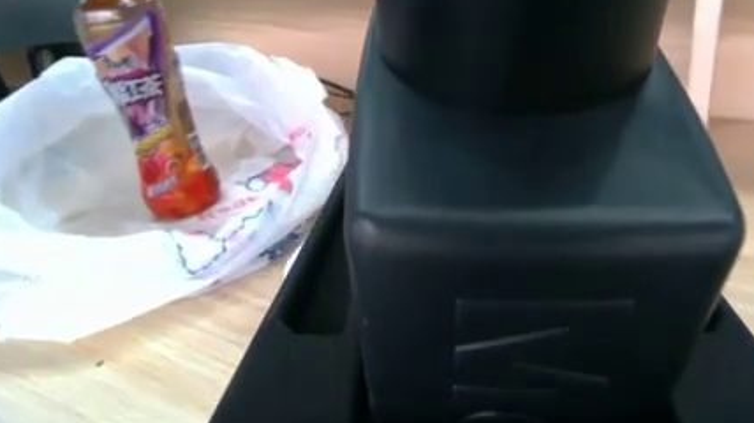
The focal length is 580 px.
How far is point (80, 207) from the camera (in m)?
0.519
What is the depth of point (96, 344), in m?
0.362
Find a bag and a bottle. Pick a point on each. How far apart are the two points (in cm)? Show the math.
Bag: pixel (64, 261), depth ≈ 39.5 cm
Bottle: pixel (118, 14), depth ≈ 42.8 cm
Offset across the image ≈ 18.2 cm
Depth offset = 42.8 − 39.5 = 3.3 cm
Total distance = √(offset across the image² + depth offset²) = √(18.2² + 3.3²) = 18.5 cm
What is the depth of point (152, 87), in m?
0.452
